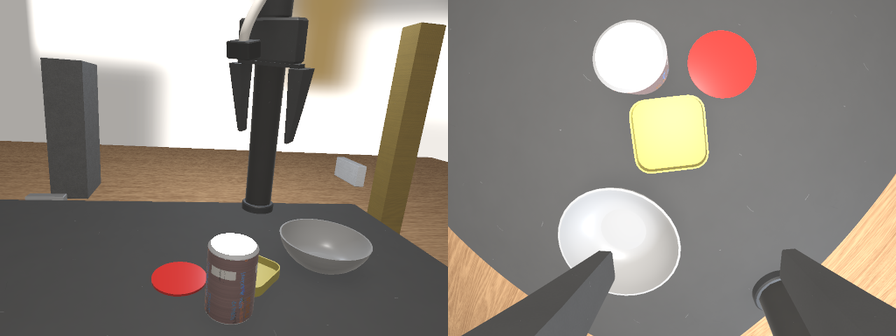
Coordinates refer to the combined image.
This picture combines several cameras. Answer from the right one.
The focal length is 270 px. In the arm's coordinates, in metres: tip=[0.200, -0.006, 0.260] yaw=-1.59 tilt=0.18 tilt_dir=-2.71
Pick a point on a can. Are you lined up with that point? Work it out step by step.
Can: at (631, 57)
Spot straight below the gripper: (682, 161)
Error right in the image ≈ -0.049 m
Error up in the image ≈ 0.128 m
Image right, in the arm's axes = (cos(yaw), sin(yaw)) = (cos(-1.59), sin(-1.59)) = (-0.019, -1.000)
Image up, in the arm's axes = (-sin(yaw), cos(yaw)) = (1.000, -0.019)
Move = error right * image right + error up * image up = -0.049 * (-0.019, -1.000) + 0.128 * (1.000, -0.019) = (0.129, 0.047) m
Goal = tip + move = (0.200, -0.006) + (0.129, 0.047) = (0.329, 0.041) m
Distance to move = sqrt(0.129^2 + 0.047^2) = 0.137 m
Lined up (within 0.02 m)? 0.137 >= 0.02, so no
